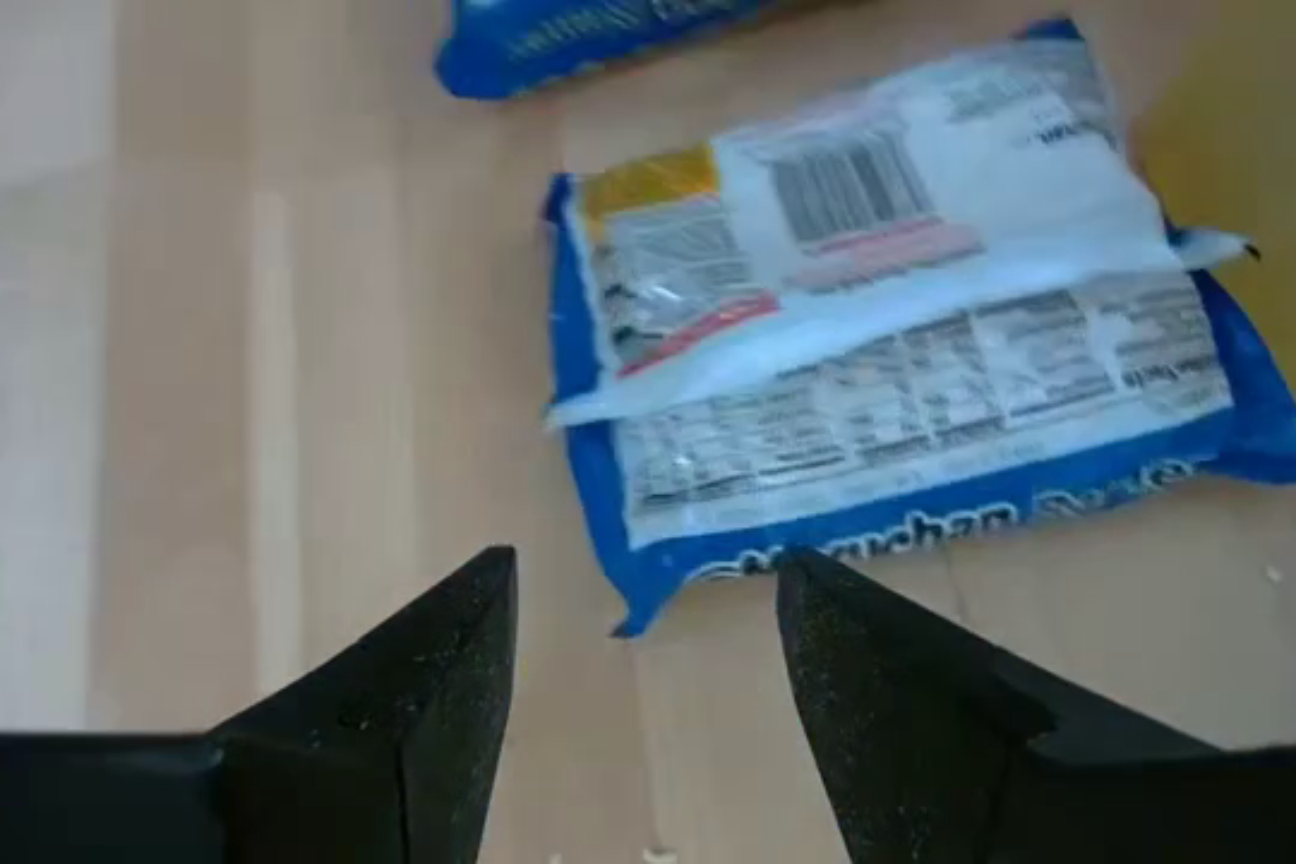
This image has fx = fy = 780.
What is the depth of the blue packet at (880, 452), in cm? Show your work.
Actual size ≈ 14.2 cm
Edges: (586, 521), (1273, 362)
Apparent size = √((1273 - 586)² + (521 - 362)²) = 705 px
Depth = focal length · actual size / apparent size = 780 · 14.2 / 705 = 15.7 cm
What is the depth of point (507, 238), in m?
0.21
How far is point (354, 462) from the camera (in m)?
0.21
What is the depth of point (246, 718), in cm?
6.1
